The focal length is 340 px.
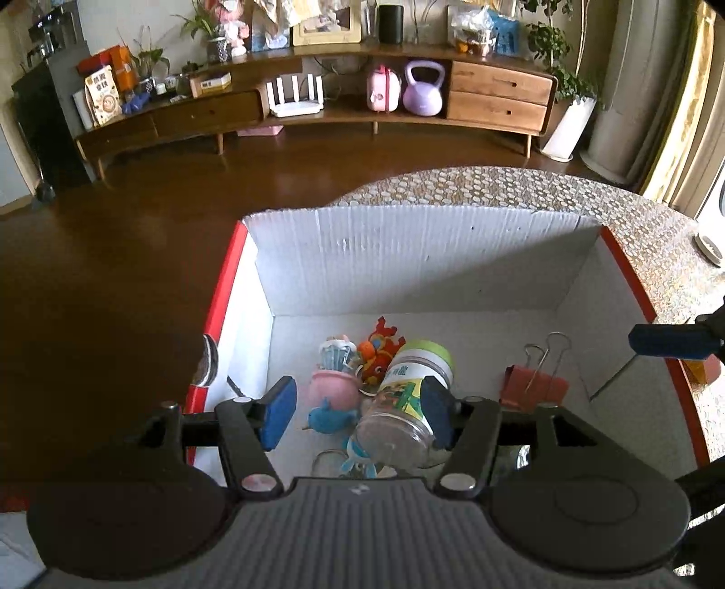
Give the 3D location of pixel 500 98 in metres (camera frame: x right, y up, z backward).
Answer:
(0.633, 0.905, -1.226)

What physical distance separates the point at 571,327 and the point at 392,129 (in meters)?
1.614

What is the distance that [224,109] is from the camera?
1.292 meters

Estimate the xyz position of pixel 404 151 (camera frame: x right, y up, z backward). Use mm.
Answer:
(216, 695, -1464)

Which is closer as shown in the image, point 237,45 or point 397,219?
point 397,219

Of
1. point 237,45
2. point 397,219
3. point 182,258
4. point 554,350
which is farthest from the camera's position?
point 237,45

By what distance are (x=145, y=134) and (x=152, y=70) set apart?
1.419 feet

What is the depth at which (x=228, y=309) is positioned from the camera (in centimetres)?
17.7

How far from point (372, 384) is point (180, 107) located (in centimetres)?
162.7

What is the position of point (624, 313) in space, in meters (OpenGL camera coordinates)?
(0.190, -0.009, -0.188)

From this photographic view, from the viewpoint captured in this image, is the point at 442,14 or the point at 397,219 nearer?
the point at 397,219

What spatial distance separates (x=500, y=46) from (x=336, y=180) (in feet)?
3.704

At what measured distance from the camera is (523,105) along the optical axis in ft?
4.050

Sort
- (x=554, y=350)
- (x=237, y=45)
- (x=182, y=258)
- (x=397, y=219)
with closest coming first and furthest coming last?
(x=397, y=219) → (x=554, y=350) → (x=182, y=258) → (x=237, y=45)

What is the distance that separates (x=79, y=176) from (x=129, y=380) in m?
1.558

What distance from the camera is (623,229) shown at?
1.239 feet

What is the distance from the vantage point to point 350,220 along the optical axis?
0.718 ft

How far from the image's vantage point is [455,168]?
0.450m

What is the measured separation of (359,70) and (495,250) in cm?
166.2

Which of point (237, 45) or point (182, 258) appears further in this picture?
point (237, 45)

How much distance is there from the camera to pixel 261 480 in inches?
2.40

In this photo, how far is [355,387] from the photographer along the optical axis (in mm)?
229

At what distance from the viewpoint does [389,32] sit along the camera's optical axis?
121.5 centimetres
